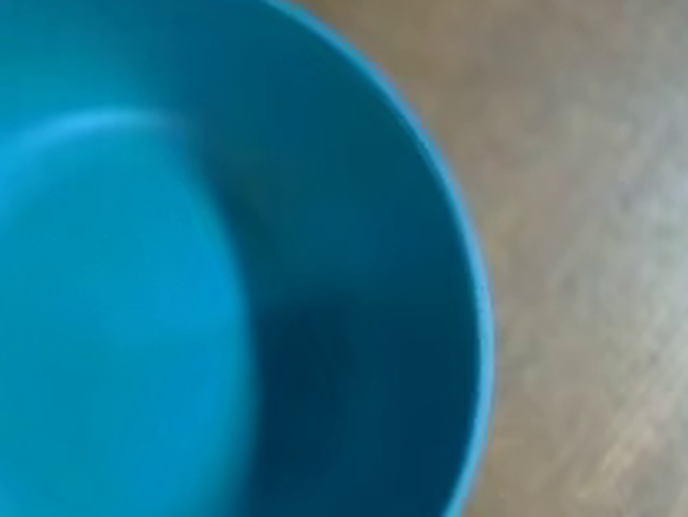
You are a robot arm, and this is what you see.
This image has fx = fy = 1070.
Operator: So how far away from us is the spot at pixel (337,166) in this picture?
Robot: 0.268 meters.
Operator: How far back from the lens is the spot at pixel (37,212)?
Robot: 0.281 meters.
Operator: depth of the spot at pixel (222,228)
Robot: 0.284 meters.
Operator: What's the z-distance of the spot at pixel (241,251) from the camera?
Robot: 0.284 meters.
Operator: What's the camera's distance to the spot at pixel (146,330)?
Robot: 0.282 meters.
Operator: Estimate the distance that separates the spot at pixel (337,166) and the spot at pixel (222,228).
Robot: 0.037 meters.
